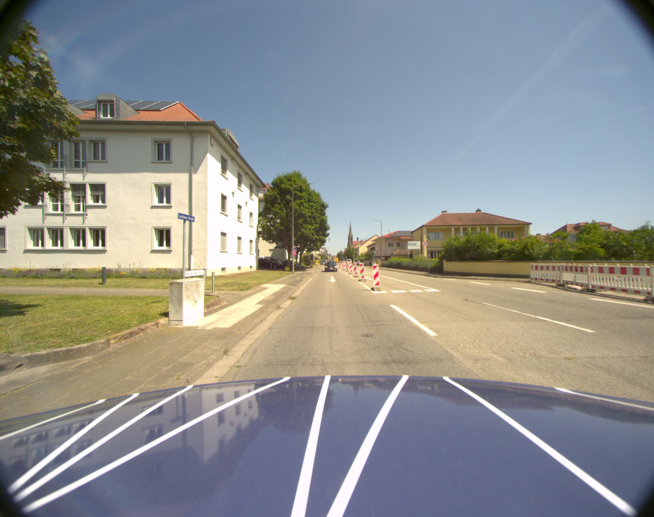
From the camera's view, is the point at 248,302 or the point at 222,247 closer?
the point at 248,302

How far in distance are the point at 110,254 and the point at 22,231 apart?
6.08m

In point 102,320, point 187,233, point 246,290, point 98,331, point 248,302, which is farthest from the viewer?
point 187,233

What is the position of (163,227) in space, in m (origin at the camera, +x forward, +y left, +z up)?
(15.63, 11.24, 2.29)

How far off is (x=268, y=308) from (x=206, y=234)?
10.7 meters

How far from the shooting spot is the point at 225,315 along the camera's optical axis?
664 cm

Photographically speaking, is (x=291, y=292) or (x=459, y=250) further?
(x=459, y=250)

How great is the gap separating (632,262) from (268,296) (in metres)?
18.9

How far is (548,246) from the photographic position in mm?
14785

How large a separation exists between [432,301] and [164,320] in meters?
8.32

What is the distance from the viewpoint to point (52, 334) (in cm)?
418

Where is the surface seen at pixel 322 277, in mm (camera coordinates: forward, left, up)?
(21783, 553, -1535)

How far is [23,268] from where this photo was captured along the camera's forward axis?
51.2ft

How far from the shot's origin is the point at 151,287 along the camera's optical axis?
11455 mm

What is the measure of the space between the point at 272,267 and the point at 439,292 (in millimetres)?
24906

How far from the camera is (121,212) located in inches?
616

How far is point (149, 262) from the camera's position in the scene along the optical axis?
618 inches

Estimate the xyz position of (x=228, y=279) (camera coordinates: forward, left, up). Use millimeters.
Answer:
(15660, 6777, -1245)

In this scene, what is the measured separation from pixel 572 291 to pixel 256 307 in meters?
13.4

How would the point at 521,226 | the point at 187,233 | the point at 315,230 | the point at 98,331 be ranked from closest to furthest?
the point at 98,331, the point at 187,233, the point at 315,230, the point at 521,226

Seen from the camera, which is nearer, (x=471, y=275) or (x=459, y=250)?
(x=471, y=275)

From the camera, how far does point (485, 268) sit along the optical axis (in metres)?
16.9

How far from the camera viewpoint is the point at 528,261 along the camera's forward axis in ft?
49.9
